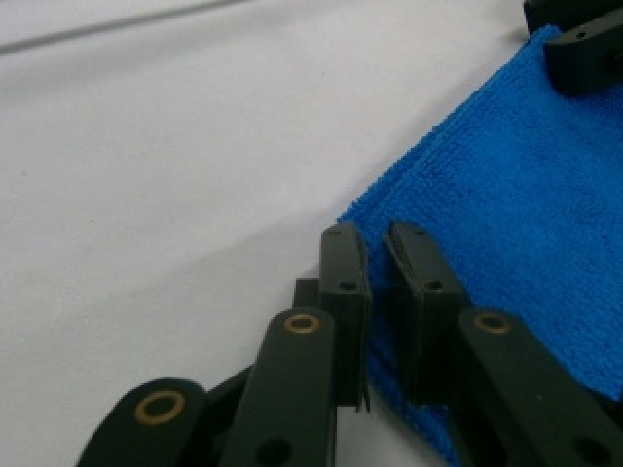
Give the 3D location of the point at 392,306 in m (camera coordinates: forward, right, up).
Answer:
(0.089, 0.017, -0.015)

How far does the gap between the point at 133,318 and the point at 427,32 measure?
0.149 meters

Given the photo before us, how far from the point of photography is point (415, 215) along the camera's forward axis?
109 millimetres

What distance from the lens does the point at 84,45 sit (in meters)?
0.128

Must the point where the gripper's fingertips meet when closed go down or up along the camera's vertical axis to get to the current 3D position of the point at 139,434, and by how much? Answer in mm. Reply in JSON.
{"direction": "down", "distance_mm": 17}

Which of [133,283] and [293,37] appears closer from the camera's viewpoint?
[133,283]

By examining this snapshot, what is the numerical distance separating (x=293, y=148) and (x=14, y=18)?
8.9cm

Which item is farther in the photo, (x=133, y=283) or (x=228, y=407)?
(x=133, y=283)

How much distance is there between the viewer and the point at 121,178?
0.373 ft

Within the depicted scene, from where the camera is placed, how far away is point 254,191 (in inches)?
4.75

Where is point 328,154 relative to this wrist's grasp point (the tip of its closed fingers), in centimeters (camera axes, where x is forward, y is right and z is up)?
(1.9, -0.9, 3.2)

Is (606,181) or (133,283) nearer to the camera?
(133,283)

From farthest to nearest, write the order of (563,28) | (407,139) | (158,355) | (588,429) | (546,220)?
(563,28)
(407,139)
(546,220)
(158,355)
(588,429)

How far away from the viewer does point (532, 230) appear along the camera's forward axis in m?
0.116

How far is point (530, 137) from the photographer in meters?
0.137

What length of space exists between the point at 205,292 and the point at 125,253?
22 mm

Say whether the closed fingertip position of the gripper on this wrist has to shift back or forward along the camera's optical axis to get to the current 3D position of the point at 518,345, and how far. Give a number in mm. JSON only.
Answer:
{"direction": "back", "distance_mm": 50}

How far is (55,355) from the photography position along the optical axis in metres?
0.094

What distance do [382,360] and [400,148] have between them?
0.076 metres

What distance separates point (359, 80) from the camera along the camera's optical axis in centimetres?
14.7

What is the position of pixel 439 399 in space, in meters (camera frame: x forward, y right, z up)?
(0.077, 0.024, -0.031)

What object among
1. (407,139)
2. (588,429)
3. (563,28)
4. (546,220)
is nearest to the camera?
(588,429)

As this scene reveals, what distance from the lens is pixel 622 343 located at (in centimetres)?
10.0

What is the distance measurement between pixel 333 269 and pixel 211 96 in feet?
0.254

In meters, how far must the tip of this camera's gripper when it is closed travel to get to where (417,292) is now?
0.038

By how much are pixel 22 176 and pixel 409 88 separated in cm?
12.3

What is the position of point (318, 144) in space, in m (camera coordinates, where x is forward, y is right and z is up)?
(0.132, 0.002, 0.028)
